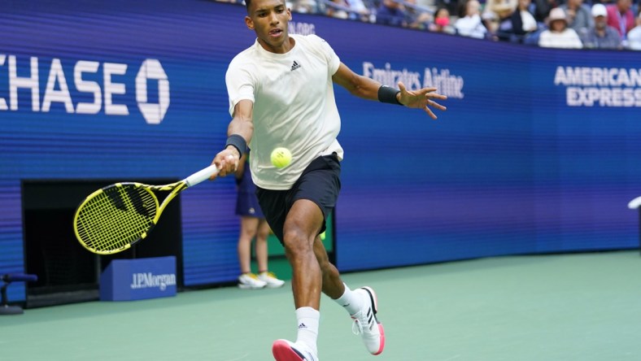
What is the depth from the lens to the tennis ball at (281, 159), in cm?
527.0
